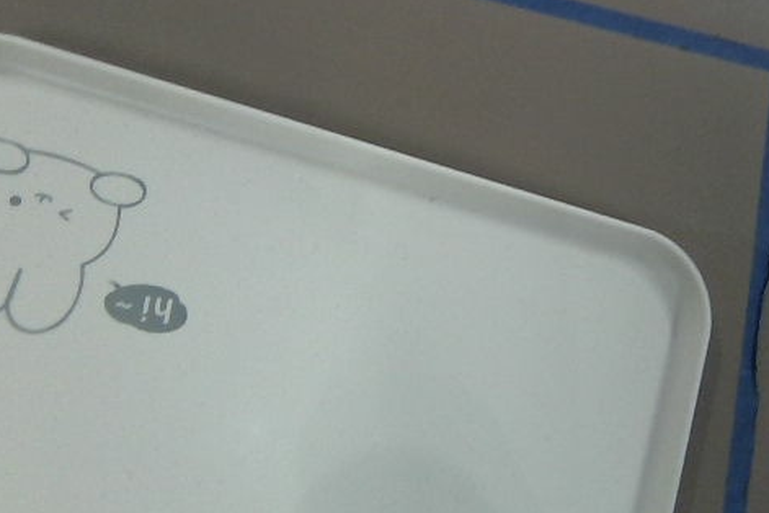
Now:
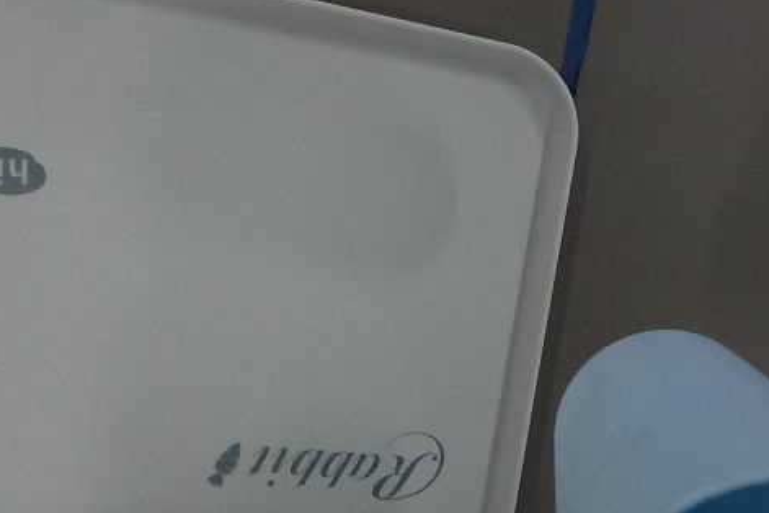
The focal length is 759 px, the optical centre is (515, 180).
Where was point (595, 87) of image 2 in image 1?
out of view
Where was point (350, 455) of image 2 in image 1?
out of view
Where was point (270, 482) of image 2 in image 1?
out of view
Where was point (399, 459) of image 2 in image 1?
out of view
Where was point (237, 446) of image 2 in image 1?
out of view
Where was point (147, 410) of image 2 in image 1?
out of view
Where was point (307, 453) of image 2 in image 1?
out of view
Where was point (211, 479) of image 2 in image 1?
out of view
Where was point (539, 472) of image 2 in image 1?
out of view
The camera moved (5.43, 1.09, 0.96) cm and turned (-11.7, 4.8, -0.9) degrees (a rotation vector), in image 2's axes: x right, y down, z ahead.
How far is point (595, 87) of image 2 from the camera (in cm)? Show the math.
Same point in image 1: out of view, so can't triangulate
Depth ≈ 32.3 cm
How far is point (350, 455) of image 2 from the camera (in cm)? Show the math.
Same point in image 1: out of view, so can't triangulate
Depth ≈ 29.8 cm
